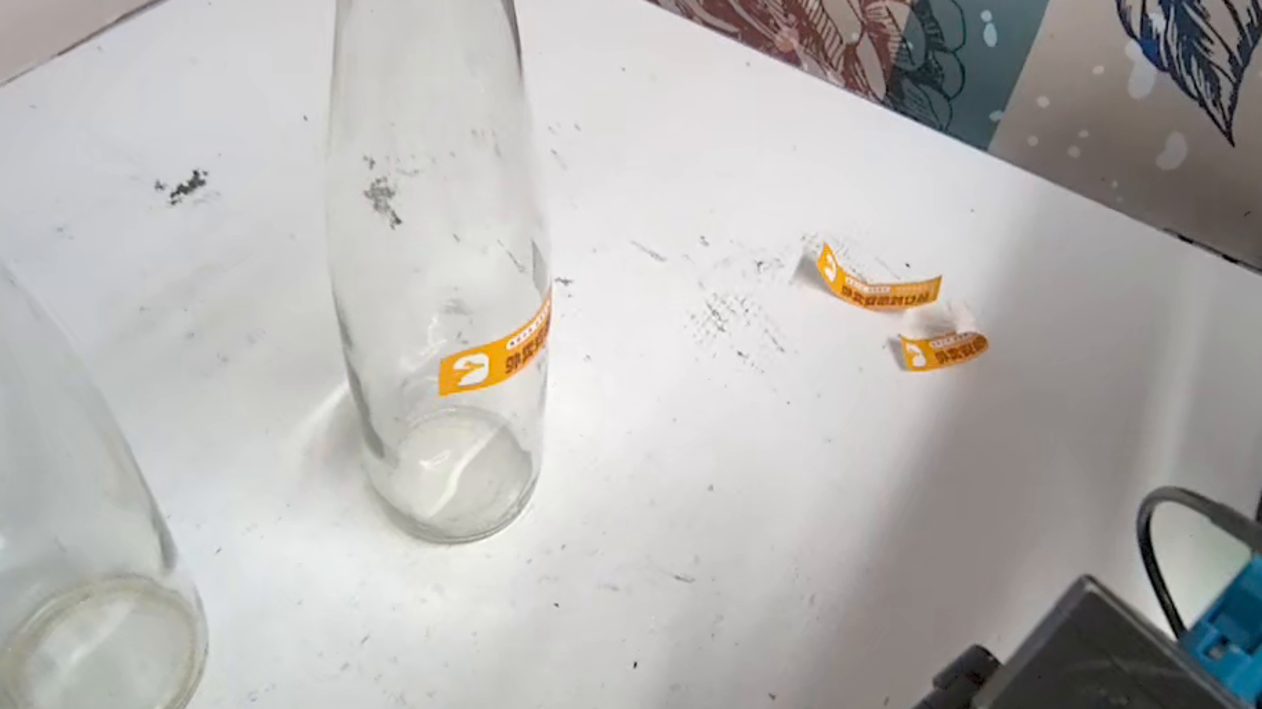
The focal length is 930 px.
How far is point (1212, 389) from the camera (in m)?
0.513
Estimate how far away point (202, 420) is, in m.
0.418
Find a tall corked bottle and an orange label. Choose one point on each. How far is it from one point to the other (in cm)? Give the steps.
Tall corked bottle: pixel (434, 151), depth: about 26.5 cm
Orange label: pixel (490, 364), depth: about 31.5 cm
Offset in the image plane: about 5.5 cm
Depth offset = 31.5 - 26.5 = 5.0 cm
Straight-line distance = sqrt(offset in the image plane^2 + depth offset^2) = sqrt(5.5^2 + 5.0^2) = 7.4 cm
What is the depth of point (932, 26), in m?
0.660
